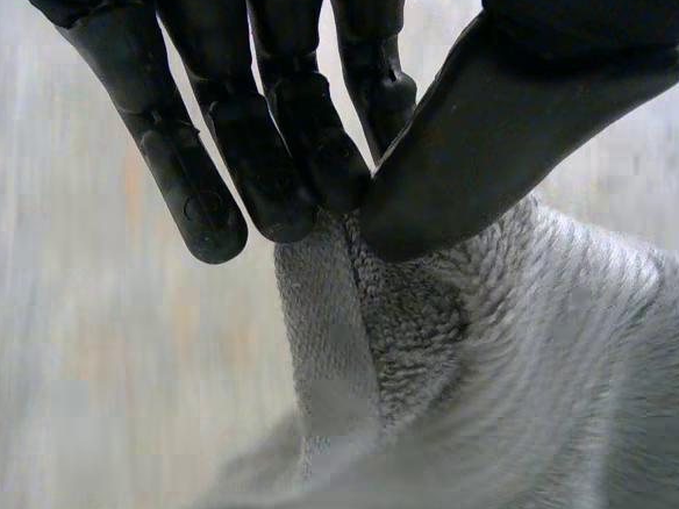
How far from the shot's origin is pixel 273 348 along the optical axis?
492 mm

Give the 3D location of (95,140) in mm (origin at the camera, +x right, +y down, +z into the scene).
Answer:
(-260, -123, 490)

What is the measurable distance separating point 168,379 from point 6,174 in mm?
266

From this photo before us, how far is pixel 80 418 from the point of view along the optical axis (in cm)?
43.7

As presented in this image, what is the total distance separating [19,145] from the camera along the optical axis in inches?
18.72

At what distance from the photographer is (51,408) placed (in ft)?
1.424

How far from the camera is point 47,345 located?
1.457 feet

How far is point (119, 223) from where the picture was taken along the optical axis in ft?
1.573

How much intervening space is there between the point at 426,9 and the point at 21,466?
65.0cm

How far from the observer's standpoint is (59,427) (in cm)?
43.2

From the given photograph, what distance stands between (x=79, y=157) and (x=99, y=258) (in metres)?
0.111

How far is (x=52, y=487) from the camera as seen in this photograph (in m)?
0.421

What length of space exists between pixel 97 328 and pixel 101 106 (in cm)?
23.8

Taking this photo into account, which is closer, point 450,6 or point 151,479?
point 151,479

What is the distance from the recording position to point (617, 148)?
0.625 meters

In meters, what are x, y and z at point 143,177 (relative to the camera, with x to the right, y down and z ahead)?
(-0.211, -0.084, 0.494)

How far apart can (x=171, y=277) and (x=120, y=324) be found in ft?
0.221

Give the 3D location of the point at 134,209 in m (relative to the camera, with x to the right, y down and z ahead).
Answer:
(-0.217, -0.047, 0.485)

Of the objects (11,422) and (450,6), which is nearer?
(11,422)

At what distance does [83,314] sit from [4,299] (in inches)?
2.86

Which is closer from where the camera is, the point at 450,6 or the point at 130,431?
the point at 130,431
